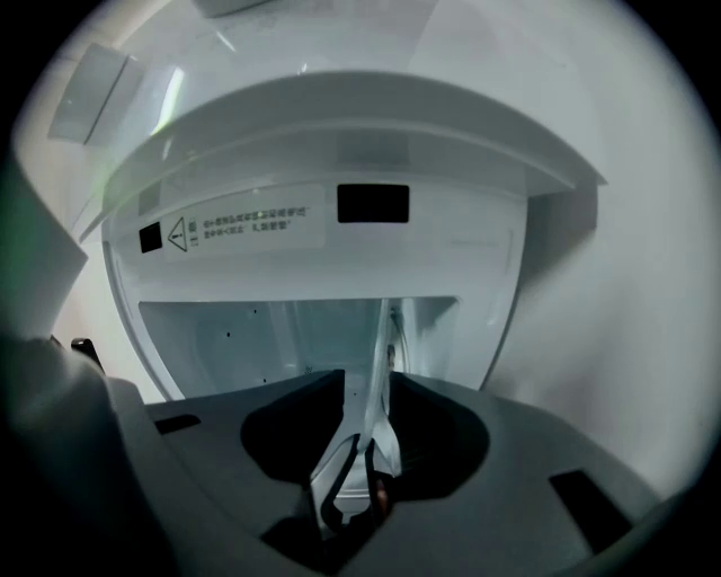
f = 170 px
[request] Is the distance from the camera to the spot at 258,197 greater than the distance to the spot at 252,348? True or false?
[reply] false
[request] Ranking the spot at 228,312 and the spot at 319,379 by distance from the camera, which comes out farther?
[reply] the spot at 228,312
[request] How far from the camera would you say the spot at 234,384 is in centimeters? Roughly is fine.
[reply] 17 centimetres
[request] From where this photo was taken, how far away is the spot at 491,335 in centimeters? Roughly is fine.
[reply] 7 centimetres
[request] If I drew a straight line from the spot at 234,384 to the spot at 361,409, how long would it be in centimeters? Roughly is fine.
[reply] 23 centimetres
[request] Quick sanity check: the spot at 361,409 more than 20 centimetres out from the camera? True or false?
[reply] true
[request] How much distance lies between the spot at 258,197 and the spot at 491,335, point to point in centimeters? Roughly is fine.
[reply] 11 centimetres
